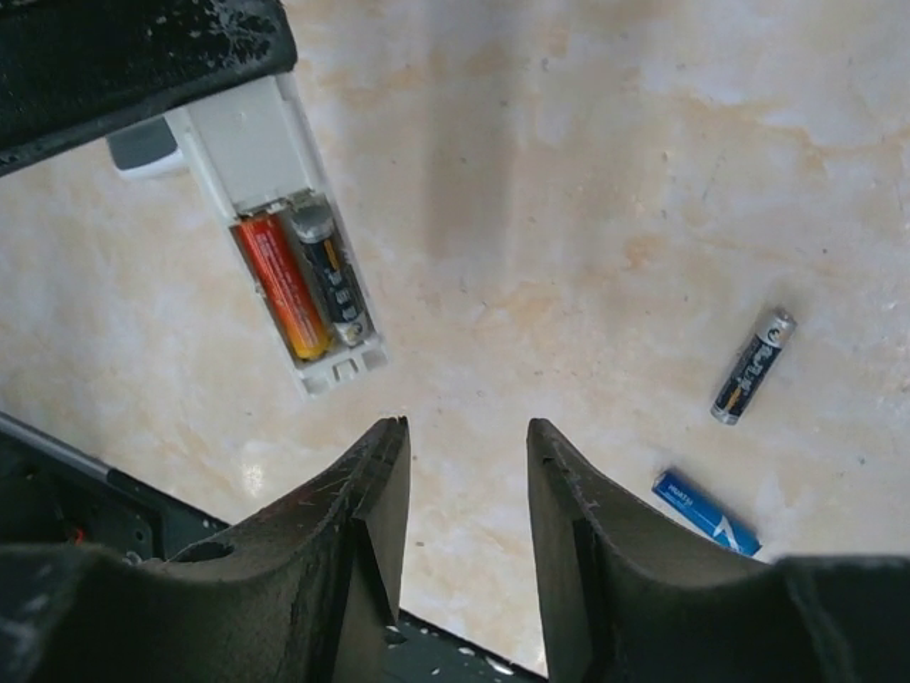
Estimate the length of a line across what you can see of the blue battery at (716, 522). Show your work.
Actual span ≈ 4.4 cm
Edge pixels: (659, 476), (756, 554)
Apparent span = √((756 − 659)² + (554 − 476)²) = 124 px
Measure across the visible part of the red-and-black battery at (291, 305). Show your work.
Actual span ≈ 4.1 cm
Edge pixels: (253, 217), (314, 357)
Apparent span = √((314 − 253)² + (357 − 217)²) = 153 px
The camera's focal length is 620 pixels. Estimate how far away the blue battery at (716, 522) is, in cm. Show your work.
Depth = focal length × actual span ÷ apparent span = 620 × 4.4 ÷ 124 = 22.0 cm
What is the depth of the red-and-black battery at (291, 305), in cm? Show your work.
Depth = focal length × actual span ÷ apparent span = 620 × 4.1 ÷ 153 = 16.6 cm
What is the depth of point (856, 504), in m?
0.21
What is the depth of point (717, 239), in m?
0.21
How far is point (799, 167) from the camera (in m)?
0.19
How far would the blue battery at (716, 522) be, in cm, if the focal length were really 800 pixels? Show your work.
Depth = focal length × actual span ÷ apparent span = 800 × 4.4 ÷ 124 = 28.4 cm
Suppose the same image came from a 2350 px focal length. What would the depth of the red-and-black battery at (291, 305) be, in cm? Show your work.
Depth = focal length × actual span ÷ apparent span = 2350 × 4.1 ÷ 153 = 63.0 cm
